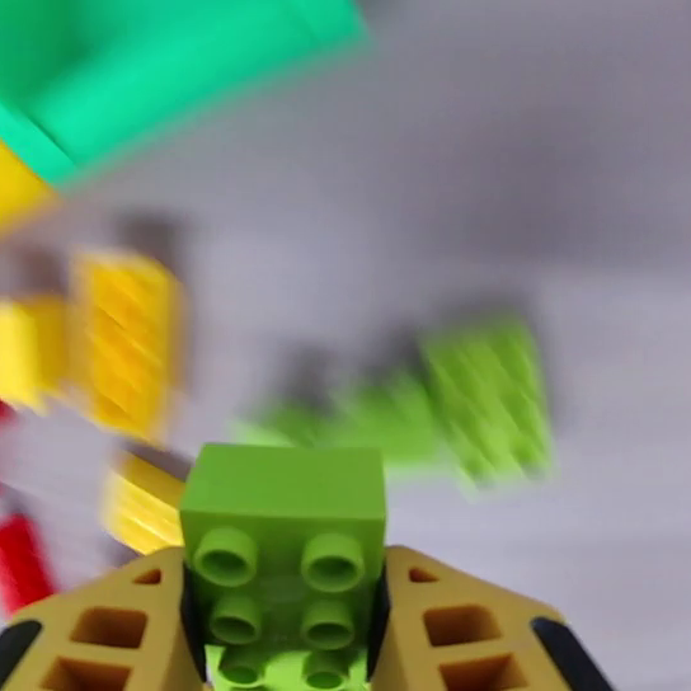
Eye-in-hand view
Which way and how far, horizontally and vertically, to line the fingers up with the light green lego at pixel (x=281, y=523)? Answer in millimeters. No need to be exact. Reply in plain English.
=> Depth aside, aligning with the light green lego at pixel (x=281, y=523) needs a move of 4mm to the left and 27mm up.
